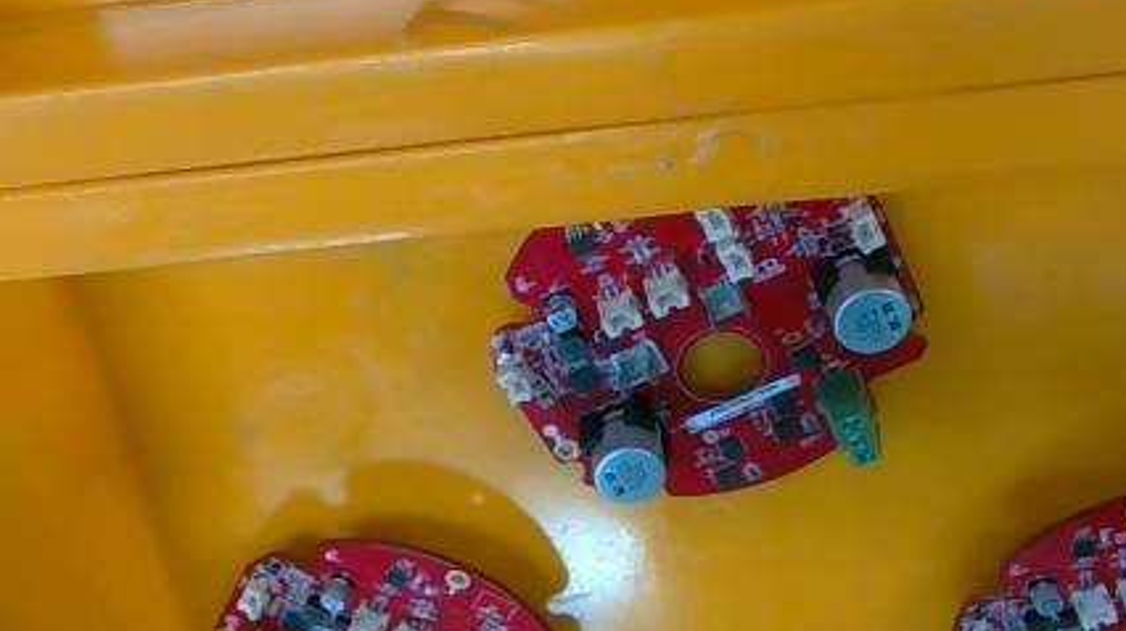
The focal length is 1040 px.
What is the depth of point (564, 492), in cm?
25.6
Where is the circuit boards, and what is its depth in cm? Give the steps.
Position in the image: (709, 349)
Opposite edges: (495, 373), (913, 331)
Span in pixels = sqrt((913 - 495)^2 + (373 - 331)^2) = 420 px
Actual span ≈ 8.9 cm
Depth = focal length * actual span / span in pixels = 1040 * 8.9 / 420 = 22.0 cm
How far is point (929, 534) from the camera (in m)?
0.26
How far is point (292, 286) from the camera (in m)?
0.24
